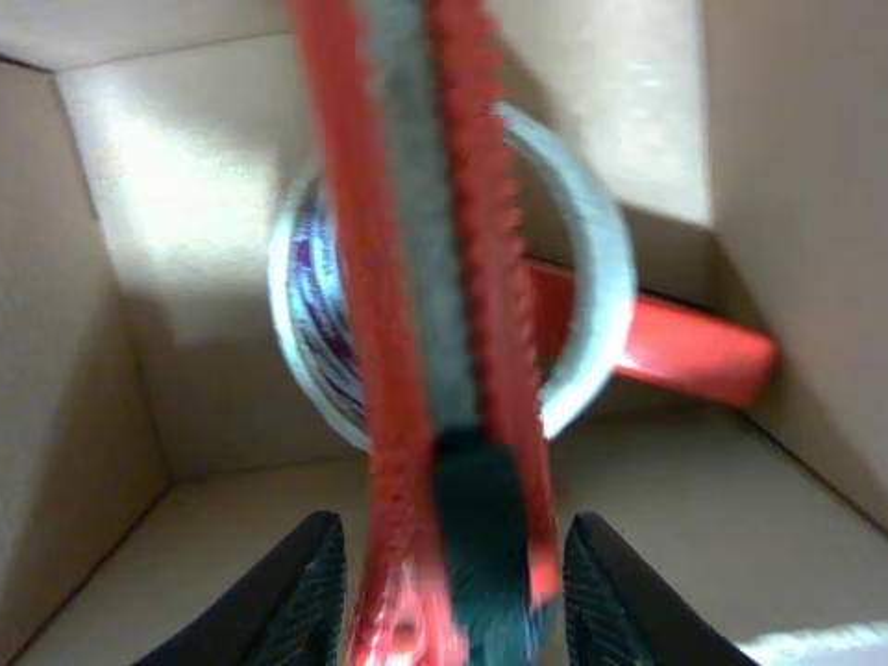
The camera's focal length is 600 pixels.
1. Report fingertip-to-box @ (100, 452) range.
11.7 cm
